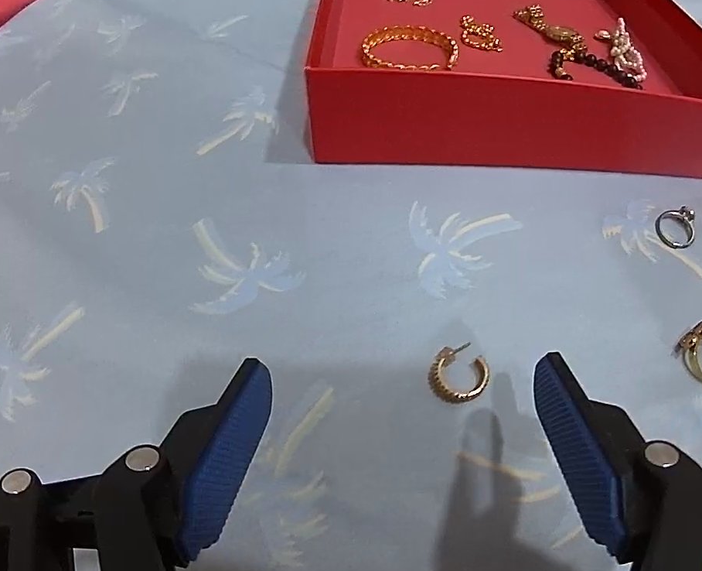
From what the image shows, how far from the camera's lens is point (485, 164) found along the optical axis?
20.2 cm

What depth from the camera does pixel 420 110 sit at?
0.179 m

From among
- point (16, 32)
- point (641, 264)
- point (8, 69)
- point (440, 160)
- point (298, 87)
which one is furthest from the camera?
point (16, 32)

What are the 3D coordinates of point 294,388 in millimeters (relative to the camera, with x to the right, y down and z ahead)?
(-18, 32, 147)

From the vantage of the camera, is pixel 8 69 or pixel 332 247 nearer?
pixel 332 247

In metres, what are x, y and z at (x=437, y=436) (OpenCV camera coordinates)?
(0.025, 0.046, 0.136)

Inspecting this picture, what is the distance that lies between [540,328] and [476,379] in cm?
3.1

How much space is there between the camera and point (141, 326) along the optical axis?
0.160 meters

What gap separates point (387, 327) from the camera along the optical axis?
0.158 m

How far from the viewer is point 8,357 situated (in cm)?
15.0

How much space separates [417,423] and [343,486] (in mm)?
29

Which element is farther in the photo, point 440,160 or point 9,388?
point 440,160

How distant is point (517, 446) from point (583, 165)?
0.449 ft

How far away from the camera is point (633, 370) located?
143mm

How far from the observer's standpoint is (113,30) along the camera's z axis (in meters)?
0.295

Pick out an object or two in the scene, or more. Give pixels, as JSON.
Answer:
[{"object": "gold hoop earring", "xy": [461, 379]}]

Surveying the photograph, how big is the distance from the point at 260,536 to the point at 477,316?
101mm

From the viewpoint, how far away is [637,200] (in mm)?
190
